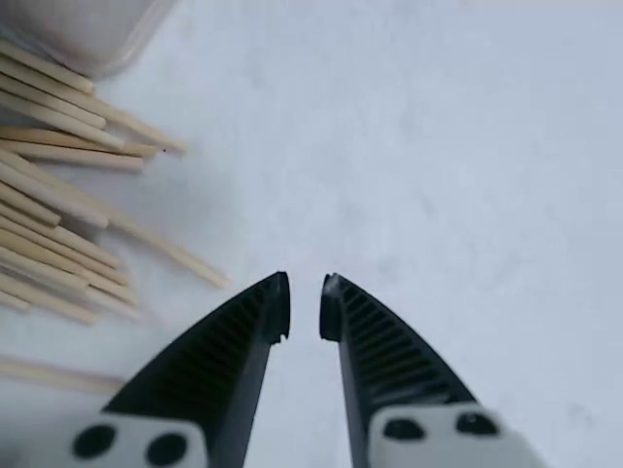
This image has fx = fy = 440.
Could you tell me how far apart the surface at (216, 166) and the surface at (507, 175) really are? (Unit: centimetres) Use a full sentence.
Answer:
The distance separating the surface at (216, 166) and the surface at (507, 175) is roughly 12.9 cm.
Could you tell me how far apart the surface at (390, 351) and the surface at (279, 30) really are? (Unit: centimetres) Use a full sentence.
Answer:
The distance separating the surface at (390, 351) and the surface at (279, 30) is roughly 14.0 cm.
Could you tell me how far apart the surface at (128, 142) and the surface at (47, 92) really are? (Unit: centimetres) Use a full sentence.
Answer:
The distance separating the surface at (128, 142) and the surface at (47, 92) is roughly 3.4 cm.
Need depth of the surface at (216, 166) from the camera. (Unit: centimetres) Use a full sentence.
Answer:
The z-distance from the camera to the surface at (216, 166) is 18.4 cm.
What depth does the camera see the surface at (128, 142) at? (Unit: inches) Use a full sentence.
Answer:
The distance from the camera to the surface at (128, 142) is 6.9 in.
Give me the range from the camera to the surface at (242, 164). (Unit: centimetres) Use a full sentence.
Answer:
The distance from the camera to the surface at (242, 164) is 18.5 cm.
